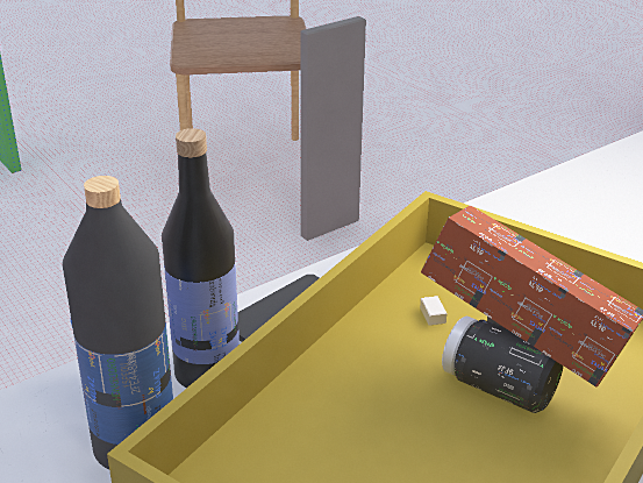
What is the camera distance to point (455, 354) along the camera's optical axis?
3.386 feet

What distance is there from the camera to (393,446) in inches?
38.67

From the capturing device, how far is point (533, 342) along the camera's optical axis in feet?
3.254

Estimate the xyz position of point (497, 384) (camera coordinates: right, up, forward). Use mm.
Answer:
(187, -152, 1008)

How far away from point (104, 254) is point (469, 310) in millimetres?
525

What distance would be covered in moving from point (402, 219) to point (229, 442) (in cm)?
39.4

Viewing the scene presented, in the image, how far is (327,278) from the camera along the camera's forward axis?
43.65 inches

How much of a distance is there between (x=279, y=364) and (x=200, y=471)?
167mm

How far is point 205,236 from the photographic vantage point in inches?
37.41

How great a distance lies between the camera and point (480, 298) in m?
1.009

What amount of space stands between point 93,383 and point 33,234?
2.068 meters

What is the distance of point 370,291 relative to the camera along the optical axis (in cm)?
120.8

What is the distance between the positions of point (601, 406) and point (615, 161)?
1.969 feet

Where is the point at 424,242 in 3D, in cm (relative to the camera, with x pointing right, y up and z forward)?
(14.4, -0.2, 130.7)

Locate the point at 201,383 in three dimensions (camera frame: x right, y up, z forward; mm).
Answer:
(-122, -144, 952)

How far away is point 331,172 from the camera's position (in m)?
2.757

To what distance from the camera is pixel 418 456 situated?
38.20 inches

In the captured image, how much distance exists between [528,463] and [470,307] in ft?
0.862
